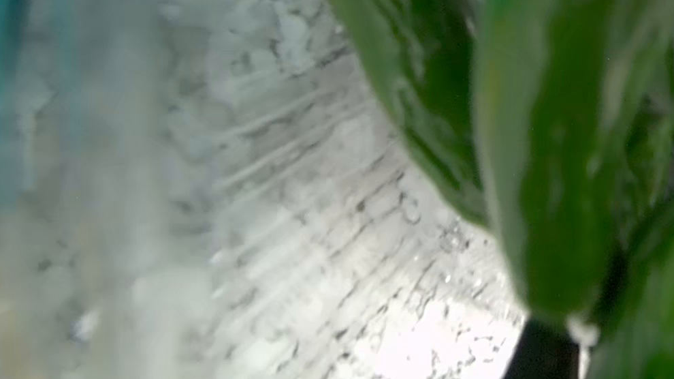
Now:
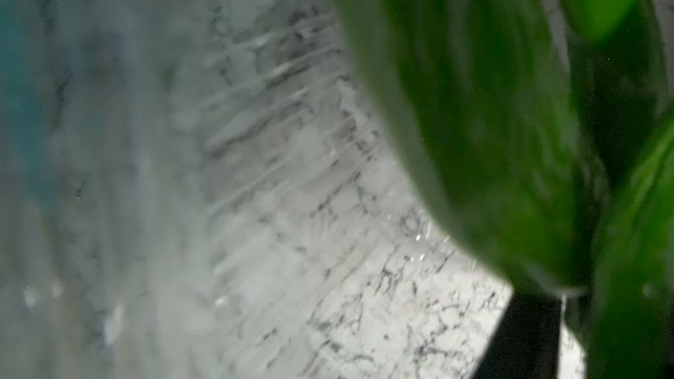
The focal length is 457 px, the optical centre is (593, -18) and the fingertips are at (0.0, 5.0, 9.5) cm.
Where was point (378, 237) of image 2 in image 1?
[414, 248]
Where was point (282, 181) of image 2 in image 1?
[318, 172]
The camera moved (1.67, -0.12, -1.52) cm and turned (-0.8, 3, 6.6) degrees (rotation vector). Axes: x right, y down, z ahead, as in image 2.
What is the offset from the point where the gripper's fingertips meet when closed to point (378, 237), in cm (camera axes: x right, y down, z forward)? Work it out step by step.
Same point in image 1: (414, 248)
Lens distortion: small
Without the rotation = (414, 248) rotated by (0.8, -3, -6.6) degrees = (420, 265)
Disparity in x = 420 - 378 = 42 px
Pixels from centre = 420 - 593 = -173 px
Depth = (focal length * move right - pixels from centre * move ahead) / disparity = (457 * 1.67 - (-173) * (-1.52)) / 42 = (763.19 - 262.96) / 42 = 500.23 / 42 = 11.9 cm
Right of the camera ~ -5.6 cm
Down from the camera ~ 6.2 cm
From the fingertips = (right, down, depth) - fingertips = (-5.6, 6.2, 11.9) - (0.0, 5.0, 9.5) = (-5.6, 1.2, 2.4) cm
Is that point where the fingertips would close? no
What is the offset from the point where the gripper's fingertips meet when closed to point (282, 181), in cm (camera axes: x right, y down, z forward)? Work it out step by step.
Same point in image 1: (318, 172)
Lens distortion: small
Without the rotation = (318, 172) rotated by (0.8, -3, -6.6) degrees = (311, 203)
Disparity in x = 311 - 282 = 29 px
Pixels from centre = 311 - 593 = -282 px
Depth = (focal length * move right - pixels from centre * move ahead) / disparity = (457 * 1.67 - (-282) * (-1.52)) / 29 = (763.19 - 428.64) / 29 = 334.55 / 29 = 11.5 cm
Right of the camera ~ -7.9 cm
Down from the camera ~ 4.7 cm
From the fingertips = (right, down, depth) - fingertips = (-7.9, 4.7, 11.5) - (0.0, 5.0, 9.5) = (-7.9, -0.3, 2.0) cm
Is that point where the fingertips would close? no
